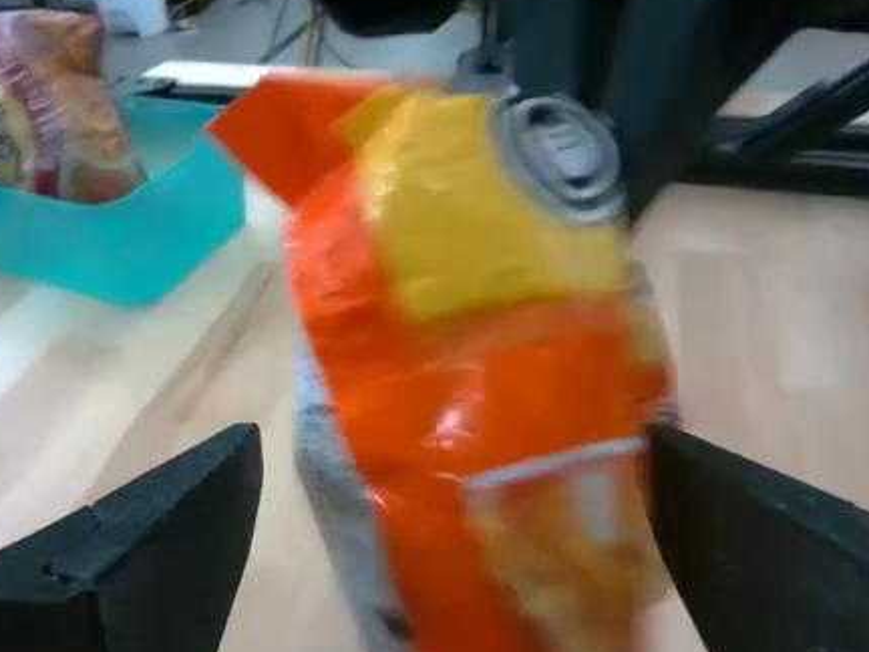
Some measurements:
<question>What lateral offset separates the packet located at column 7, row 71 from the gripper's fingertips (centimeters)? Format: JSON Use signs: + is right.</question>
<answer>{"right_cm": -23.2}</answer>
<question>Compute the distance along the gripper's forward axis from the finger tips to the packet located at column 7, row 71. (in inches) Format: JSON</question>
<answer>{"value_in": 11.8}</answer>
